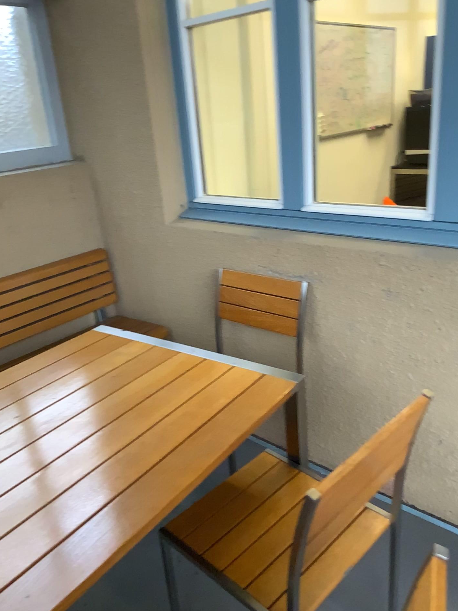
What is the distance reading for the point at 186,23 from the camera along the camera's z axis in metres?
2.23

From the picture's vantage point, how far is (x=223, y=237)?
2.24 m

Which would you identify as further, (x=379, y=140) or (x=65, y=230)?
(x=379, y=140)

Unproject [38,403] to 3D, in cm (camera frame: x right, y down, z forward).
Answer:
(-55, 28, 150)

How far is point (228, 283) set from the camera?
217 centimetres

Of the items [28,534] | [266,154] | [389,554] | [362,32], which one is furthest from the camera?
[362,32]

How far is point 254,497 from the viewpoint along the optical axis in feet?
4.81

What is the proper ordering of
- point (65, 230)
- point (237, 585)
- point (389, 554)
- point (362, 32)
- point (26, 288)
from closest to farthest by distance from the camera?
point (237, 585)
point (389, 554)
point (26, 288)
point (65, 230)
point (362, 32)

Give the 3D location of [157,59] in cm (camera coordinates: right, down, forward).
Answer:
(-31, -107, 224)

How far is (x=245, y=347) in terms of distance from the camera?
231 cm

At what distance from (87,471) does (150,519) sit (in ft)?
0.71

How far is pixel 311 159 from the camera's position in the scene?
2.03 m

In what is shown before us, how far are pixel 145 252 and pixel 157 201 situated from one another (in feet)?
1.00

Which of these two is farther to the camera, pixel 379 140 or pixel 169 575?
pixel 379 140

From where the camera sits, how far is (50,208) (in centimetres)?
259

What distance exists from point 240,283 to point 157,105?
35.0 inches

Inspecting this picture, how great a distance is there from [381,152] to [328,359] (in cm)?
261

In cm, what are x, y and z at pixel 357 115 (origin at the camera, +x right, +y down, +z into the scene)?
(94, -139, 376)

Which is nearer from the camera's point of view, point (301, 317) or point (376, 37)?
point (301, 317)

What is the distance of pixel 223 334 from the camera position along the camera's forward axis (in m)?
2.36

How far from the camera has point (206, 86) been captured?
266 centimetres

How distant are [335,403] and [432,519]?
71 centimetres

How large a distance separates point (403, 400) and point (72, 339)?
1.23m
